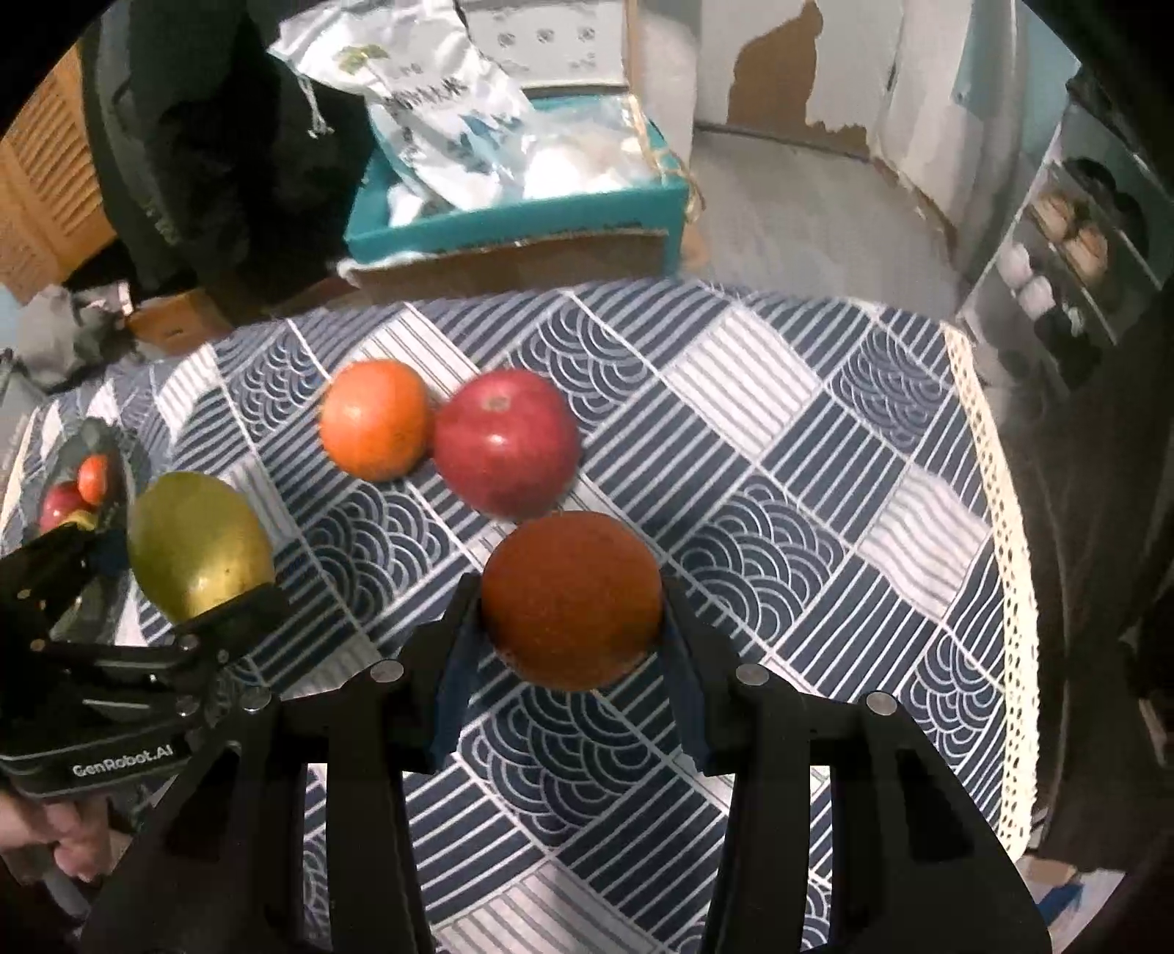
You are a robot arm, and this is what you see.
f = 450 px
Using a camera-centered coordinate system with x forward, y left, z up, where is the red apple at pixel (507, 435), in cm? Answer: [18.6, 2.5, 1.6]
